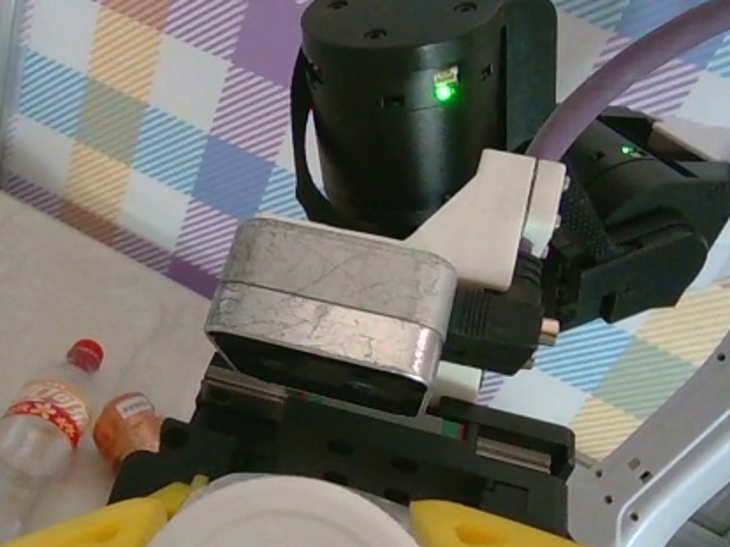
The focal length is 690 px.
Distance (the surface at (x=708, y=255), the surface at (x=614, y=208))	4.1 cm
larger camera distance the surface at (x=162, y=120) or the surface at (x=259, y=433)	the surface at (x=162, y=120)
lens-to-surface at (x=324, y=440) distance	16.7 cm
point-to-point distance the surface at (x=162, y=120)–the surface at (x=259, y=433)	70.6 cm
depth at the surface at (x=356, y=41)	18.2 cm
